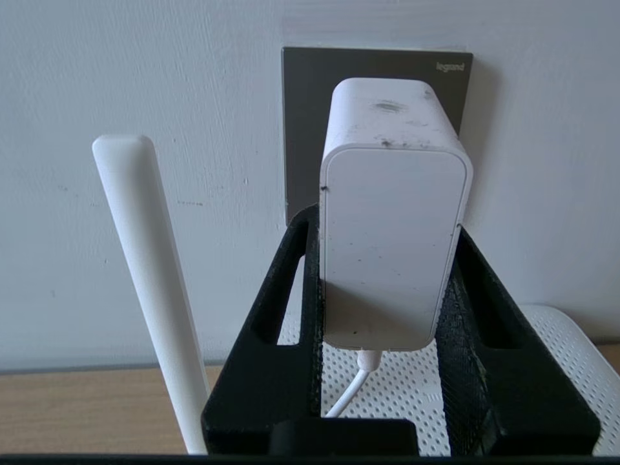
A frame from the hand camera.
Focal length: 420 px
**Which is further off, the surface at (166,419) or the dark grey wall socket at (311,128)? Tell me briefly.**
The surface at (166,419) is deeper.

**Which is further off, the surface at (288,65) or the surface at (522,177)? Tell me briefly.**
The surface at (522,177) is deeper.

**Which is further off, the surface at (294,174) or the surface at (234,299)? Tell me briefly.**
The surface at (234,299) is deeper.

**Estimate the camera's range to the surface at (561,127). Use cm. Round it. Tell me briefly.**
22 centimetres from the camera.

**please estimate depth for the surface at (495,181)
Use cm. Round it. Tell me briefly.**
It's roughly 24 centimetres from the lens.

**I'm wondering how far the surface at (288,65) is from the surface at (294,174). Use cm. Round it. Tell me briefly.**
About 5 centimetres, straight-line.

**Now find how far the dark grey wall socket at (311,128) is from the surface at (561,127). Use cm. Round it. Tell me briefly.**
Estimated: 14 centimetres.

